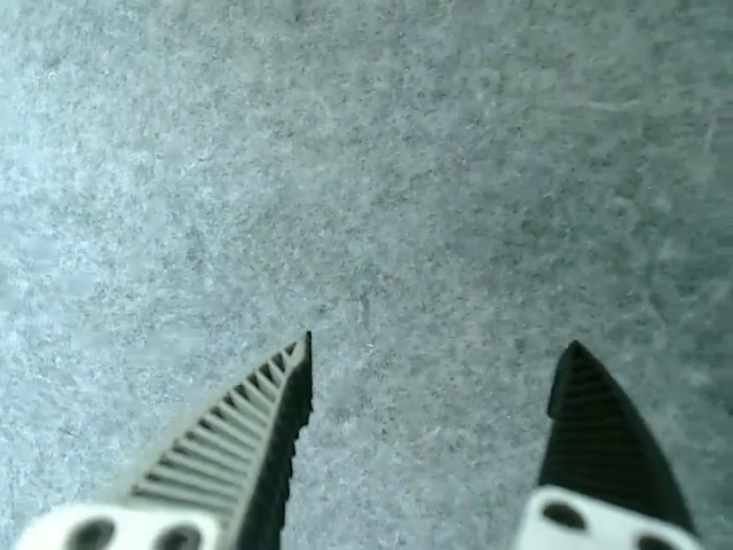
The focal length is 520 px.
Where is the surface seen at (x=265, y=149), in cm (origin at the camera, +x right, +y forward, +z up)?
(-5.5, 28.0, 7.0)

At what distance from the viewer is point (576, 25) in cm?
24.3

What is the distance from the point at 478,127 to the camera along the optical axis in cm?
25.2

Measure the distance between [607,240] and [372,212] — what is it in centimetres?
11.2

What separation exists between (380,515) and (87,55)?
1.022 ft

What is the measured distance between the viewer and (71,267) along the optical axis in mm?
312

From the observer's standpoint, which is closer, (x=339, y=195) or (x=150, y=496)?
(x=150, y=496)

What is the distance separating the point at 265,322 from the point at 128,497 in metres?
0.201

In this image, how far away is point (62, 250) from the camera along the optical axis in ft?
1.030

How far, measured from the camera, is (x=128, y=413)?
303 millimetres

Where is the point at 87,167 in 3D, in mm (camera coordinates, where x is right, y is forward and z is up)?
(-166, 310, 66)

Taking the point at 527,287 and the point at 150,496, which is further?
the point at 527,287

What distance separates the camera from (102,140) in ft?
1.007

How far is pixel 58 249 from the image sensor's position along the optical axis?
0.315 meters

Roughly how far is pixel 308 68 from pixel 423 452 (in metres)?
0.207

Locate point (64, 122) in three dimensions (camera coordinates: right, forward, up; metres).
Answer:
(-0.182, 0.314, 0.095)

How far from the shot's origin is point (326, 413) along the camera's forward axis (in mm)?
272

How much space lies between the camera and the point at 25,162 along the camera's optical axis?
1.054ft

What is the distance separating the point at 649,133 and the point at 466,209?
3.42 inches

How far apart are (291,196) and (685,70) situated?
19.5cm

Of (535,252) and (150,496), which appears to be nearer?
(150,496)
